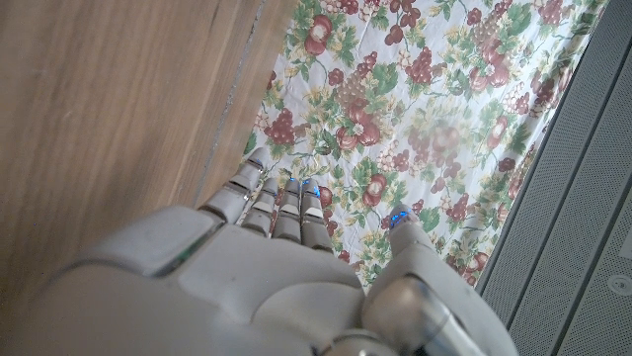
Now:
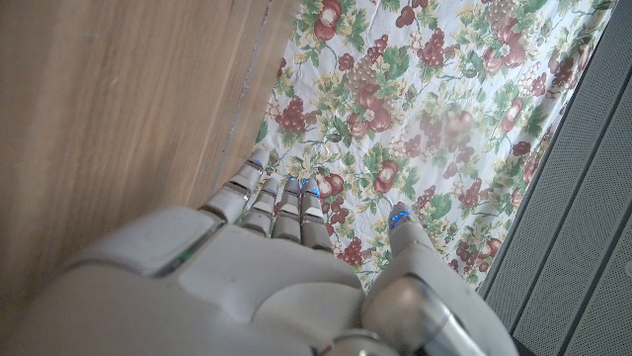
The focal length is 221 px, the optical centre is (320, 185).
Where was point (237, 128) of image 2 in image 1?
[221, 142]
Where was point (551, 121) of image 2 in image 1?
[534, 139]
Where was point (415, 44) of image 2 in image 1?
[403, 62]
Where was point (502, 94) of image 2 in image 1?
[487, 112]
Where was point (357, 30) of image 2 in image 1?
[347, 46]
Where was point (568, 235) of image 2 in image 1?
[553, 249]
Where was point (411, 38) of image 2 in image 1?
[399, 55]
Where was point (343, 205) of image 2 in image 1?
[331, 218]
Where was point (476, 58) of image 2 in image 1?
[462, 77]
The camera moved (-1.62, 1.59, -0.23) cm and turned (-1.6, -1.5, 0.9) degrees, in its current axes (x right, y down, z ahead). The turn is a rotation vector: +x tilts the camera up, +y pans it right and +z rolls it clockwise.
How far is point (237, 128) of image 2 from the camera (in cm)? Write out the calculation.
Match in image 1: (221, 142)
Lens distortion: small
Corrected for the turn = (221, 142) rotated by (1.6, 1.5, -0.9) degrees = (227, 138)
Disparity in x = 227 − 237 = -10 px
Pixels from centre = 227 − 320 = -93 px
Depth = (focal length × move right − pixels from centre × move ahead) / disparity = (221 × (-1.62) − (-93) × (-0.23)) / (-10) = (-358.02 − 21.39) / (-10) = -379.41 / (-10) = 37.9 cm
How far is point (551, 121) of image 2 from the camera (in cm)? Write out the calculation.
Match in image 1: (534, 139)
Lens distortion: small
Corrected for the turn = (534, 139) rotated by (1.6, 1.5, -0.9) degrees = (546, 128)
Disparity in y = 128 − 121 = 7 px, too small to triangulate
Depth by eye ≈ 67.6 cm
